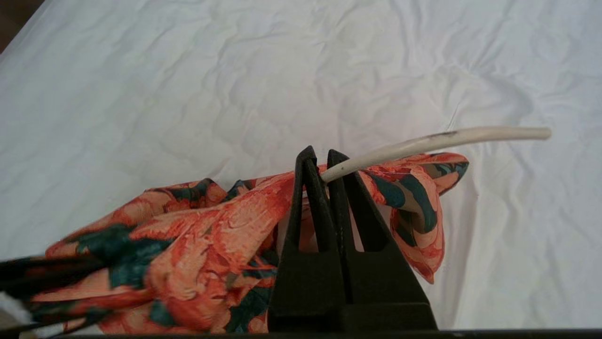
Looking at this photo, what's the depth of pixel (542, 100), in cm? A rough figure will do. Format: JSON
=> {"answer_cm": 47}
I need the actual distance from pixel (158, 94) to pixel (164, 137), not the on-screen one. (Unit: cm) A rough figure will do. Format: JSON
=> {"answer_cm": 9}
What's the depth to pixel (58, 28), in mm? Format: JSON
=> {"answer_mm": 602}
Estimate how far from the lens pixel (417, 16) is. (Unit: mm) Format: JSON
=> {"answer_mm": 547}
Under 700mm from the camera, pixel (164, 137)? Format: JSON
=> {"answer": true}
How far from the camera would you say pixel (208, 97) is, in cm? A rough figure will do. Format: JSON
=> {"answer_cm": 55}
